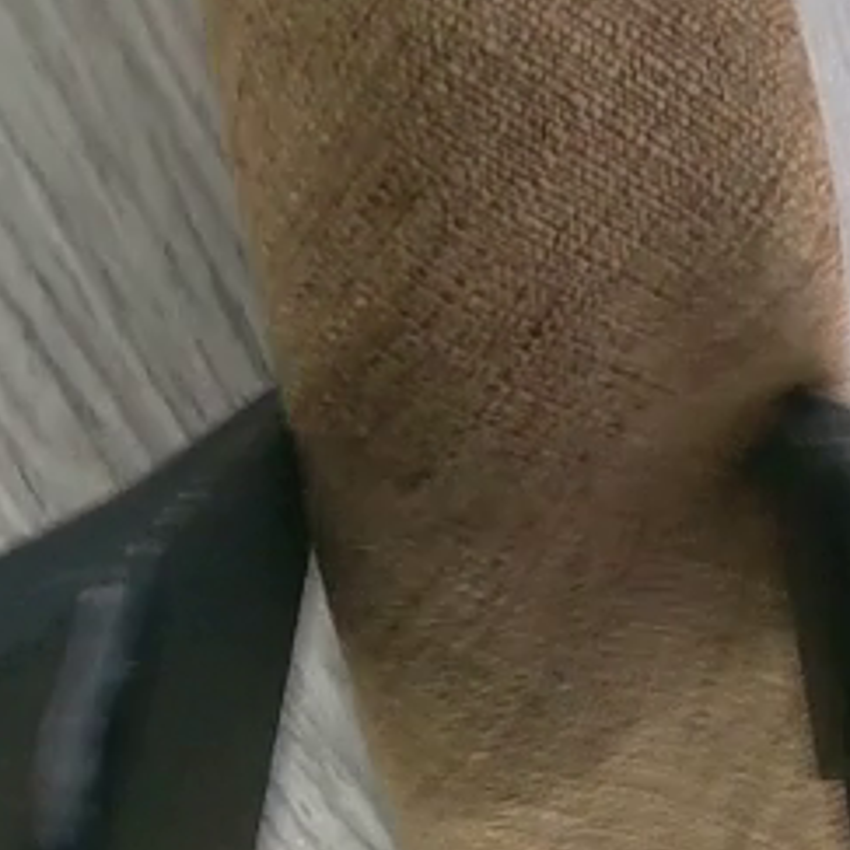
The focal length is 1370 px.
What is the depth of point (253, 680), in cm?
11.9
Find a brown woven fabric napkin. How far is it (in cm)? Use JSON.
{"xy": [526, 148], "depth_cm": 12.3}
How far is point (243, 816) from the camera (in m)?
0.116
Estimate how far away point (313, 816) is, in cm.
17.0
